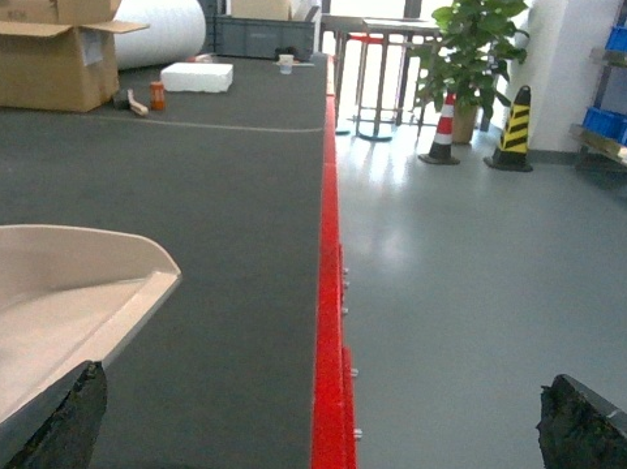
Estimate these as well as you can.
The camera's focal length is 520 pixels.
How far do the fingertips need to slide left or right to match up with the tray @ (56, 296)?
Answer:
Laterally, the tray @ (56, 296) lies away from the gripper tips by 17.5 centimetres left.
What distance along the pointing axis separates the jaws from the tray @ (56, 296)?
Answer:
Counting only the direction the gripper points, the tray @ (56, 296) is ahead of the jaw tips by 23.2 centimetres.
